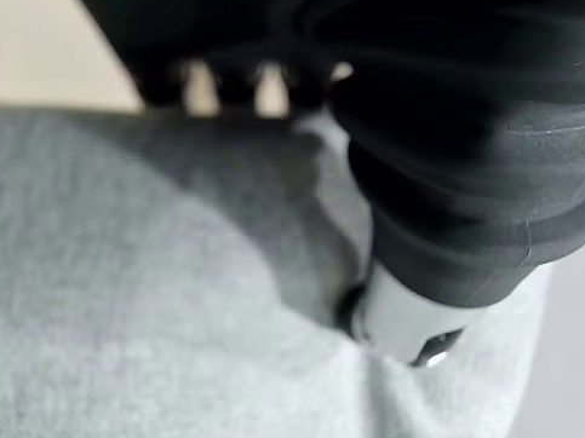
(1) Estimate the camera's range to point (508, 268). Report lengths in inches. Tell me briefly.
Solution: Looks like 2.5 inches.
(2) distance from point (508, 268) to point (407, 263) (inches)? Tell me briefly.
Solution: My estimate is 0.6 inches.
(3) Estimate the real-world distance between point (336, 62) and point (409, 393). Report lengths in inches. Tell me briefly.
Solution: approx 3.6 inches
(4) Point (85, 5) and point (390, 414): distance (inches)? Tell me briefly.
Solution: Approximately 5.2 inches.
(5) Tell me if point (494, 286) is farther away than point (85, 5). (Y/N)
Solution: N.
